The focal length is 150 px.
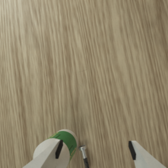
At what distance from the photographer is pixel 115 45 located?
0.30 metres

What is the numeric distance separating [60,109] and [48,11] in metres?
0.20

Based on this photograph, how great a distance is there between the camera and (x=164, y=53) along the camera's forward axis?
0.28 m

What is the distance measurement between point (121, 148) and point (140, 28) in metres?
0.23

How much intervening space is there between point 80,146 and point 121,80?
5.73 inches

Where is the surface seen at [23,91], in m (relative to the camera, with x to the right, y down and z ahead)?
(-0.123, 0.016, 0.323)

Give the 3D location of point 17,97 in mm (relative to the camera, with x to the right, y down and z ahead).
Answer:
(-135, 27, 324)

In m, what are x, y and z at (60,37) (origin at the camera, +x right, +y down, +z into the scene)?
(-0.048, -0.095, 0.320)

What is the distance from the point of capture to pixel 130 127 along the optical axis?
28.4cm

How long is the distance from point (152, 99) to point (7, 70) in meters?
0.29

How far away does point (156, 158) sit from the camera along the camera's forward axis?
27.3 centimetres

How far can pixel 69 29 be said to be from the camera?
31.8 centimetres

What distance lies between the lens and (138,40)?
29.4 centimetres

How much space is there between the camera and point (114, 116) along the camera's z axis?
290 millimetres

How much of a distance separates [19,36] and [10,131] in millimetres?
195

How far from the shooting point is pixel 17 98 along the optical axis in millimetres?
324

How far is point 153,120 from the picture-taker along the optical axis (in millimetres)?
278
